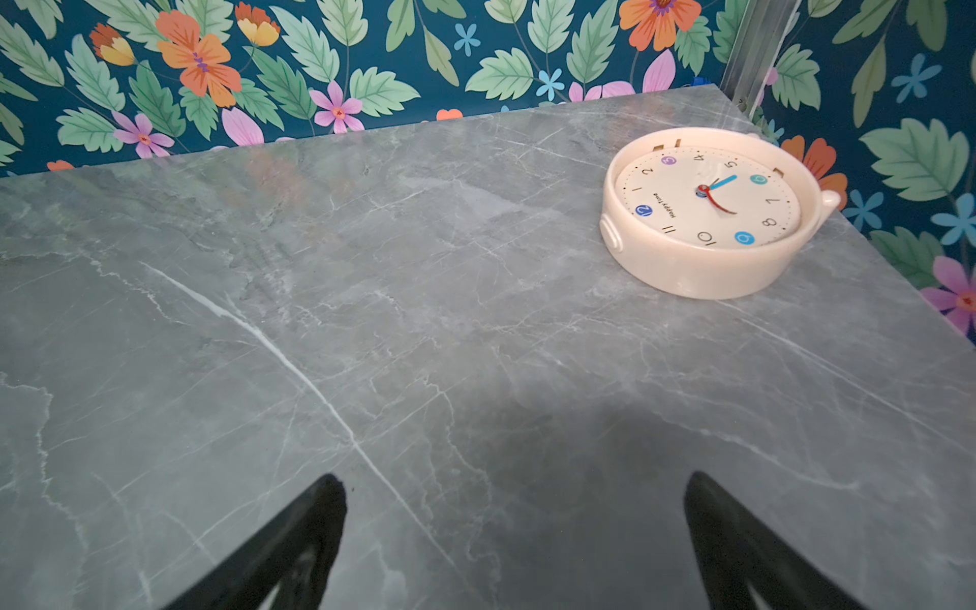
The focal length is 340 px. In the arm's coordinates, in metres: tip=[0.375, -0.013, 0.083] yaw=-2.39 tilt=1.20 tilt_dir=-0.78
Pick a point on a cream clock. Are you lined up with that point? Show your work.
Cream clock: pixel (713, 206)
Where the gripper would land if lowered straight down: (523, 535)
Gap right in the image ≈ 0.126 m
Gap up in the image ≈ 0.152 m
Image right, in the arm's axes = (cos(yaw), sin(yaw)) = (cos(-2.39), sin(-2.39)) = (-0.731, -0.683)
Image up, in the arm's axes = (-sin(yaw), cos(yaw)) = (0.683, -0.731)
Move = gap right × image right + gap up × image up = 0.126 × (-0.731, -0.683) + 0.152 × (0.683, -0.731) = (0.012, -0.197) m
Target = tip + move = (0.375, -0.013) + (0.012, -0.197) = (0.387, -0.210) m
Distance to move = √(0.012² + (-0.197)²) = 0.197 m
Lined up (within 0.02 m)? 0.197 ≥ 0.02, so no
